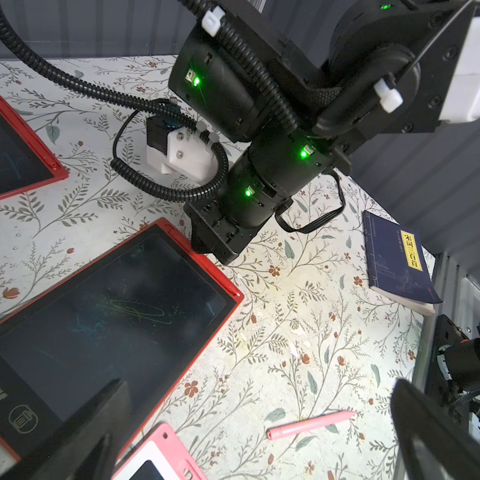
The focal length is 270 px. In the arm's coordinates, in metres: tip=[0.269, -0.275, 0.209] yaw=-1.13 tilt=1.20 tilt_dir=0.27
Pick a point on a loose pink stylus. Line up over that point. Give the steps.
Loose pink stylus: at (311, 425)
Spot straight below the gripper: (166, 442)
Error right in the image ≈ 0.152 m
Error up in the image ≈ 0.019 m
Image right, in the arm's axes = (cos(yaw), sin(yaw)) = (cos(-1.13), sin(-1.13)) = (0.427, -0.904)
Image up, in the arm's axes = (-sin(yaw), cos(yaw)) = (0.904, 0.427)
Move = error right · image right + error up · image up = 0.152 · (0.427, -0.904) + 0.019 · (0.904, 0.427) = (0.082, -0.129) m
Goal = tip + move = (0.269, -0.275) + (0.082, -0.129) = (0.351, -0.404) m
Length of the move = √(0.082² + (-0.129)²) = 0.153 m
Lined up before moving (within 0.02 m)? 0.153 ≥ 0.02, so no
